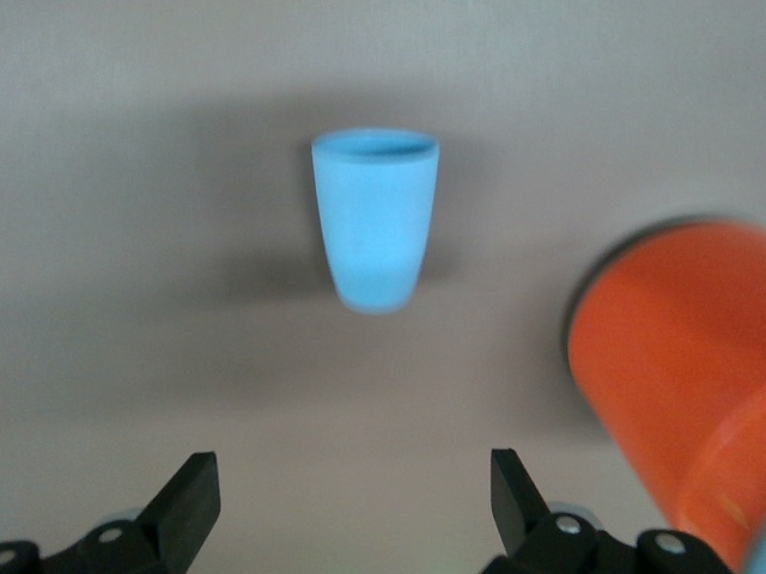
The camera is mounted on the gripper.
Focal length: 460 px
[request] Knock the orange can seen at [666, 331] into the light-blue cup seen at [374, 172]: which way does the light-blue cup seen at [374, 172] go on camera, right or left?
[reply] left
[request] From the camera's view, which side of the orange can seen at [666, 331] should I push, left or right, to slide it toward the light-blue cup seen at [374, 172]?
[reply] right
